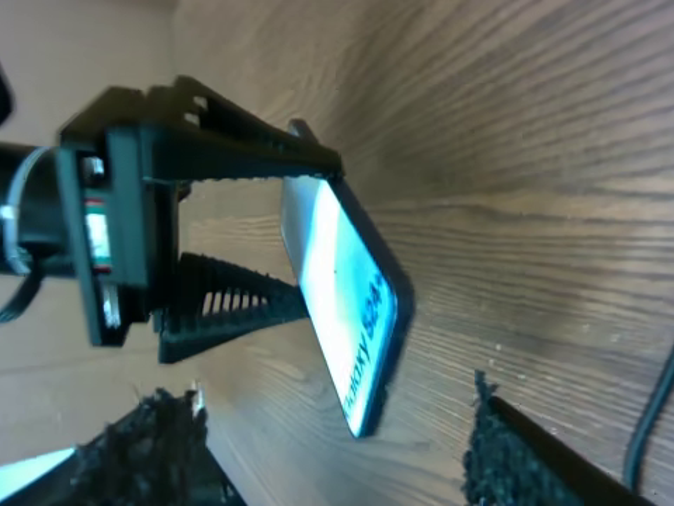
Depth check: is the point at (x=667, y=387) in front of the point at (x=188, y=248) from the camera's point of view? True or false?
True
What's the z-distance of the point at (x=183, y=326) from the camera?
Roughly 21 cm
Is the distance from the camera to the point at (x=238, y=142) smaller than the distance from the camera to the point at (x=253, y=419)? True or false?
True
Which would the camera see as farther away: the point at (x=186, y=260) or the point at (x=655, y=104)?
The point at (x=186, y=260)
